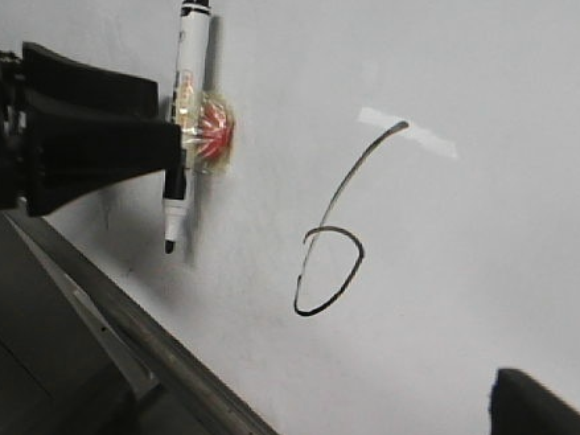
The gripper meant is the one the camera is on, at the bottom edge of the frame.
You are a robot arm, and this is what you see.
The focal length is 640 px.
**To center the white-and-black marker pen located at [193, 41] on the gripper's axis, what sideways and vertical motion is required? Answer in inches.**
It's 2.4 in to the left and 2.1 in up in the gripper's frame.

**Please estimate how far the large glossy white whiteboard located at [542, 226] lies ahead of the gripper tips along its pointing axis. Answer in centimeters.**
Estimated 12.5 cm.

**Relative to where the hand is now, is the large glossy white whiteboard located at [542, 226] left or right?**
Right, I think.

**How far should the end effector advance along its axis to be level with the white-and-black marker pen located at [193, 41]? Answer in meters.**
Roughly 0.262 m.

